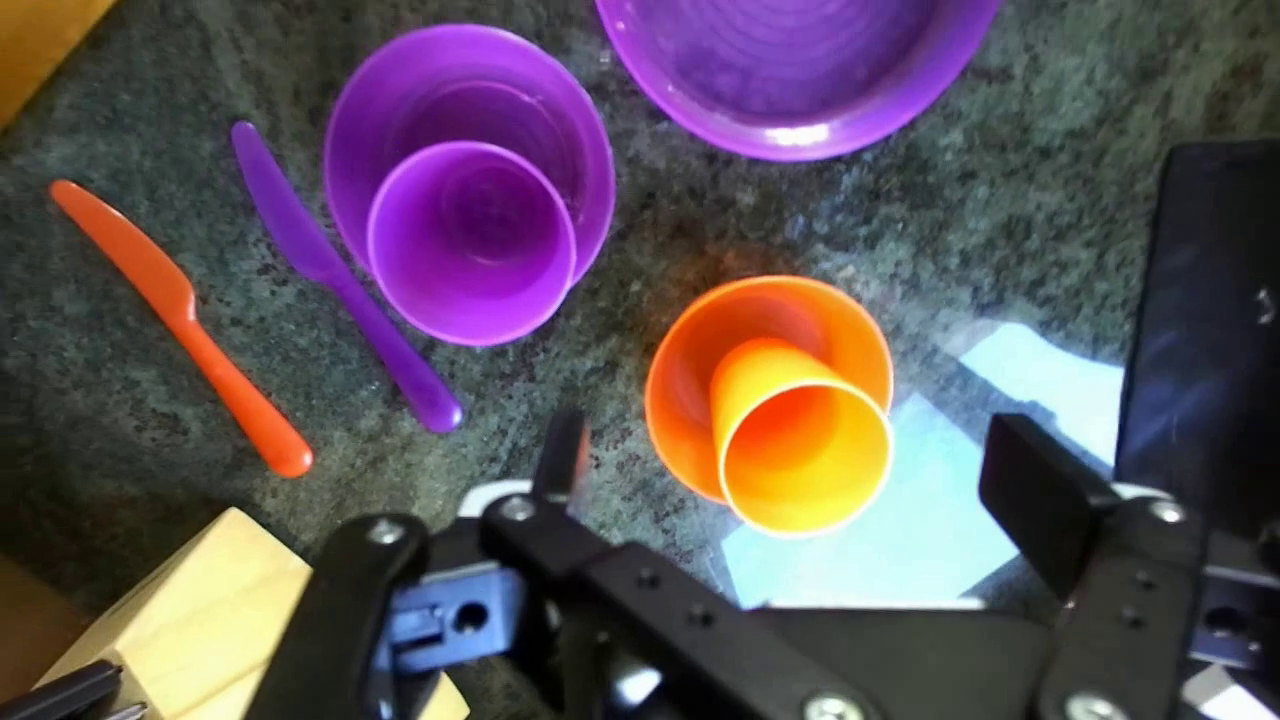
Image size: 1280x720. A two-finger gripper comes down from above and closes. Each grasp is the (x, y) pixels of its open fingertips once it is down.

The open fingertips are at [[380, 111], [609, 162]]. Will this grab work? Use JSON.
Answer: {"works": false, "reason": "slips"}

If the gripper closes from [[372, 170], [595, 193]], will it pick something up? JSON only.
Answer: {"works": true}

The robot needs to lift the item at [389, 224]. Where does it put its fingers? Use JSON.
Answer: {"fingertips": [[368, 181], [594, 199]]}

